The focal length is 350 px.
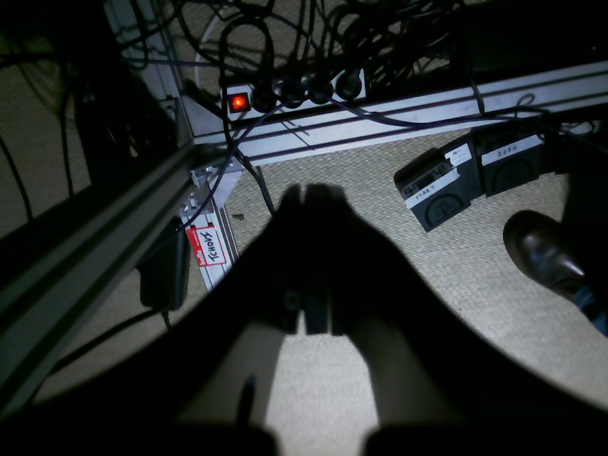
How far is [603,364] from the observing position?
813mm

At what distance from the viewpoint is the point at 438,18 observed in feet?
1.556

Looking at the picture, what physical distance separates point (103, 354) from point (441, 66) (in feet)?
2.942

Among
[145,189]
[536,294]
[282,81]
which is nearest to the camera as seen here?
[145,189]

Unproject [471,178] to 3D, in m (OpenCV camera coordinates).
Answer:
(0.280, -0.083, 0.564)

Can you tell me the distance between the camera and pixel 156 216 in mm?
382

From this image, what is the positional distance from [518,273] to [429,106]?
0.416 m

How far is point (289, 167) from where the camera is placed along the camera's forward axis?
0.587m

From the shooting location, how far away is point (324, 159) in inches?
23.02

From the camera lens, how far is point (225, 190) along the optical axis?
22.25 inches

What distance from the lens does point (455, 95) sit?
0.494 meters

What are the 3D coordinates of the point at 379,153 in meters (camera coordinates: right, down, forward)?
(0.128, -0.126, 0.582)

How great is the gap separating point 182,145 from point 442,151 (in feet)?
1.324

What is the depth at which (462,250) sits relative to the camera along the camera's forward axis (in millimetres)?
660

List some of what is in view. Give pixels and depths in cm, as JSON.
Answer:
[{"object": "glossy brown leather shoe", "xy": [541, 253], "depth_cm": 59.6}, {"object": "red light", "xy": [239, 102], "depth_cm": 51.5}, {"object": "grooved aluminium frame rail", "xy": [411, 117], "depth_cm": 51.0}, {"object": "red-edged handwritten label", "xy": [208, 246], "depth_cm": 61.1}]

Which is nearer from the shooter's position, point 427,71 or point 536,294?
point 427,71

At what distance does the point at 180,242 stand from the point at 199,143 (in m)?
0.187

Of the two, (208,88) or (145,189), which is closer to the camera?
(145,189)
